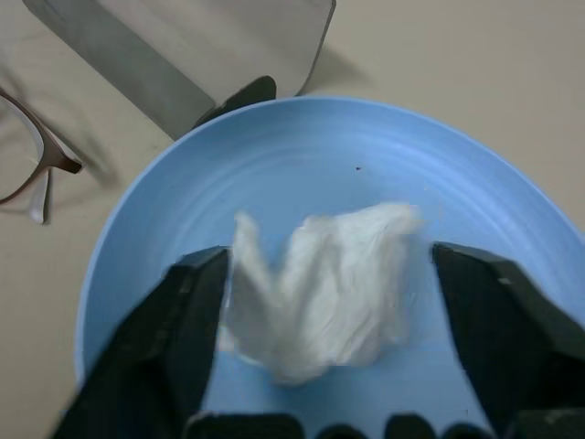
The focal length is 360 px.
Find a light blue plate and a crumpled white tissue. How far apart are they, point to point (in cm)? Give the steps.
Light blue plate: at (302, 155), depth ~ 16.2 cm
Crumpled white tissue: at (320, 293), depth ~ 11.1 cm
Offset across the image ~ 5.1 cm
Depth offset = 16.2 - 11.1 = 5.1 cm
Straight-line distance = sqrt(offset across the image**2 + depth offset**2) = sqrt(5.1**2 + 5.1**2) = 7.2 cm
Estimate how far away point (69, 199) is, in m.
0.15
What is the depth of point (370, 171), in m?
0.17
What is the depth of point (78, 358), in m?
0.10
